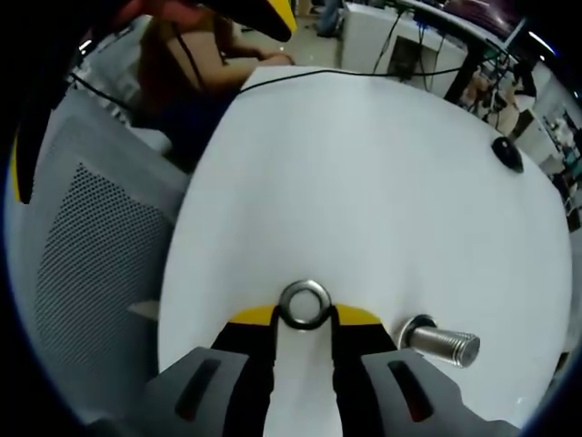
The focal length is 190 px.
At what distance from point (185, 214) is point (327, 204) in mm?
125

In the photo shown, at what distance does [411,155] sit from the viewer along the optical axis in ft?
0.550

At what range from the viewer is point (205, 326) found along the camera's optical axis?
0.119 meters

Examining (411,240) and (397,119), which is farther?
(397,119)

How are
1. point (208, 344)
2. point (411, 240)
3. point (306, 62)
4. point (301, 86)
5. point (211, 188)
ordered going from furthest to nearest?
1. point (306, 62)
2. point (301, 86)
3. point (211, 188)
4. point (411, 240)
5. point (208, 344)

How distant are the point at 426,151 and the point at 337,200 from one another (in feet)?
0.423

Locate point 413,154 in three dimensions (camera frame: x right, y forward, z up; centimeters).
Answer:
(12.2, 16.8, 7.2)

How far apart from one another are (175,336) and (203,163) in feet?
0.536

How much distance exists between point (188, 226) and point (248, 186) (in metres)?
0.063

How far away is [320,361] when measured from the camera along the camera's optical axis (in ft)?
0.358

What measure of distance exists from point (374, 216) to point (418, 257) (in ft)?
0.168

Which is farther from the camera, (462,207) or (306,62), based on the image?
(306,62)

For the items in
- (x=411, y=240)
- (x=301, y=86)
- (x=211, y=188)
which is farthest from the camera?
(x=301, y=86)

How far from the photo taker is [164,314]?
121 millimetres

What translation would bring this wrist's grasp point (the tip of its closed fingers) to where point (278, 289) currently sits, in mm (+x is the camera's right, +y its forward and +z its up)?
(-17, 3, 15)

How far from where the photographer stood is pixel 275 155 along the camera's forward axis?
16.9 cm

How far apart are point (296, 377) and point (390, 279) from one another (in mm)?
100

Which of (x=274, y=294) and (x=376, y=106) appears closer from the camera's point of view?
(x=274, y=294)

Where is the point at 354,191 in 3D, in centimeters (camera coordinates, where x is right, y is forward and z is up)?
(4.7, 15.4, 2.6)

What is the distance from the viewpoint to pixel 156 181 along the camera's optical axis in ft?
0.463

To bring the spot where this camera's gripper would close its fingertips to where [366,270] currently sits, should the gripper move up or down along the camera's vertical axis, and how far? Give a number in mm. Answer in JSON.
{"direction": "up", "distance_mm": 27}

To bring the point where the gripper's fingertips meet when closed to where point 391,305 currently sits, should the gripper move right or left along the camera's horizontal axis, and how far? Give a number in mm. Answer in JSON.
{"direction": "right", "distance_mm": 65}

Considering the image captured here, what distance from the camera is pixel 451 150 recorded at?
0.173 m

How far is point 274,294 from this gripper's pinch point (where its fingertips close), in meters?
0.023

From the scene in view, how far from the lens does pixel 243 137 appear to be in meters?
0.180

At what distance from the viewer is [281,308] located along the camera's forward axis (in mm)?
120

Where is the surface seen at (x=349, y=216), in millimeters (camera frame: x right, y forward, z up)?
(41, 146, 5)
